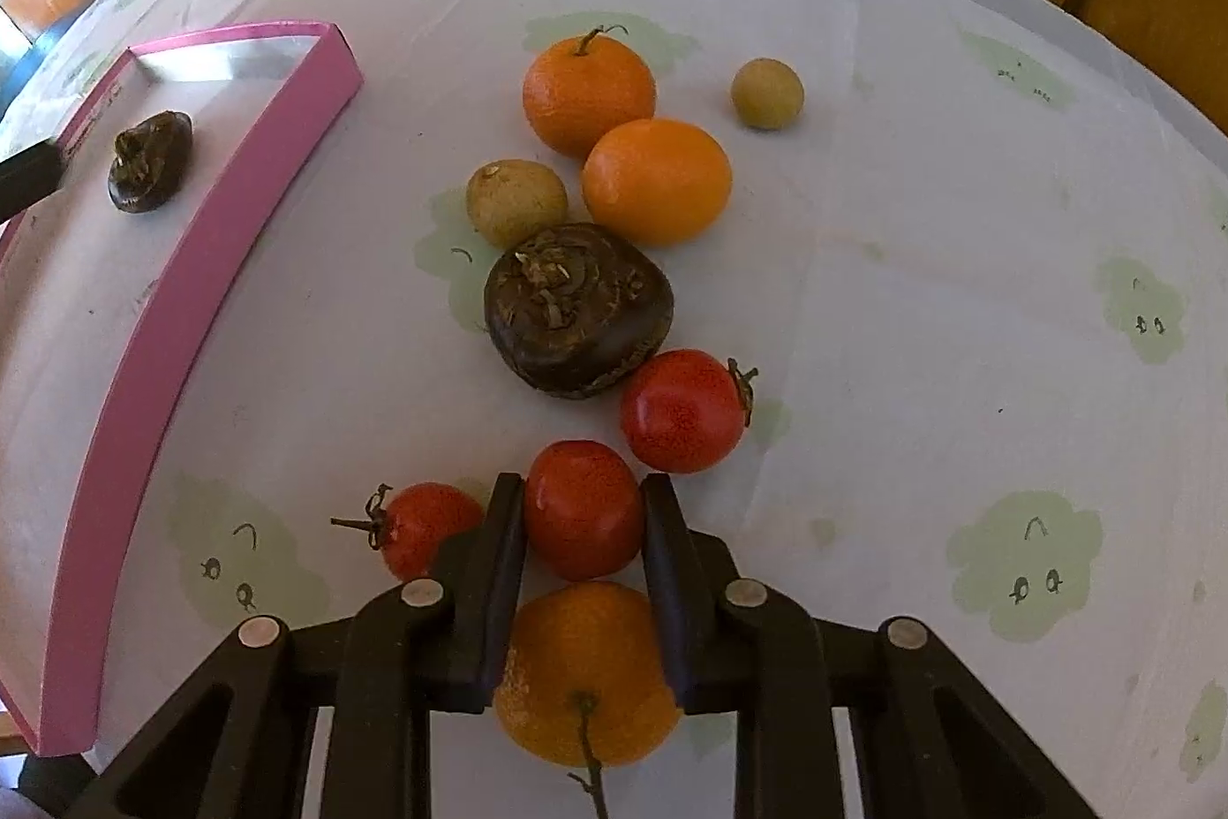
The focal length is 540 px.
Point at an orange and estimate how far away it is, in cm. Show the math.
Position in the image: (654, 176)
Edges: (582, 182), (731, 182)
Size in the image = 731 - 582 = 149 px
Physical size ≈ 3.9 cm
Distance = focal length × physical size / size in the image = 540 × 3.9 / 149 = 14.1 cm
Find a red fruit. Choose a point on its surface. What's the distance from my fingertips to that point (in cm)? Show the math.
Where the fingertips would meet: at (588, 493), depth ≈ 12.9 cm
Red fruit: at (581, 491), depth ≈ 10.3 cm
Forward = object depth - fingertip depth = 10.3 - 12.9 = -2.6 cm
Right of the fingertips ≈ -0.2 cm
Down from the fingertips ≈ -0.8 cm
Straight-line distance = √(forward² + right² + down²) = √((-2.6)² + (-0.2)² + (-0.8)²) = 2.7 cm
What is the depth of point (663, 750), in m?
0.102
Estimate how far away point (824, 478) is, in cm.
12.3
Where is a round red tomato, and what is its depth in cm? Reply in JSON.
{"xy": [424, 515], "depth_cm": 10.8}
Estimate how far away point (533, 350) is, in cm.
12.0
